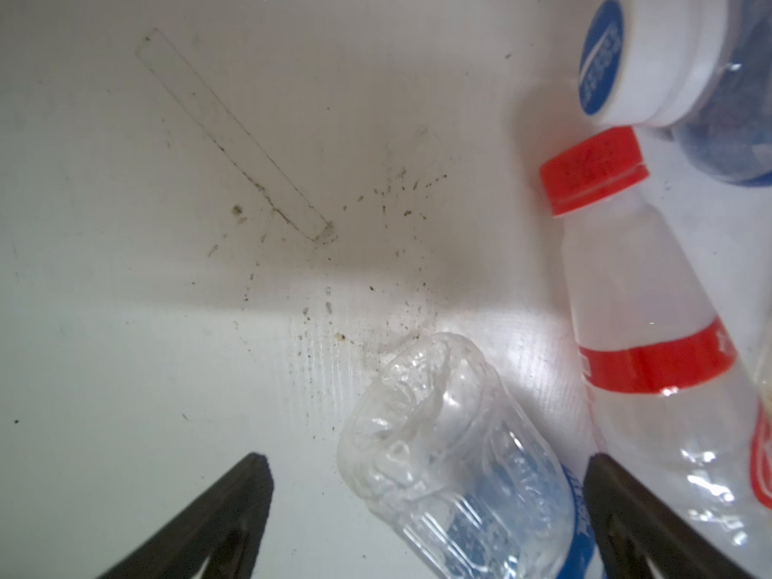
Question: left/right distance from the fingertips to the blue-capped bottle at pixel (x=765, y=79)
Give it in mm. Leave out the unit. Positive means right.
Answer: +76

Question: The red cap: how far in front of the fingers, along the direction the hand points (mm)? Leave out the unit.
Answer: 37

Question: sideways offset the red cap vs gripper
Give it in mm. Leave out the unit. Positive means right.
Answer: +50

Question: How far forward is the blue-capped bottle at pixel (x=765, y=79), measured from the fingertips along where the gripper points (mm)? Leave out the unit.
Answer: 22

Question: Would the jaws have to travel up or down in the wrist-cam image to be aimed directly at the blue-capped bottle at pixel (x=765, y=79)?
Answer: up

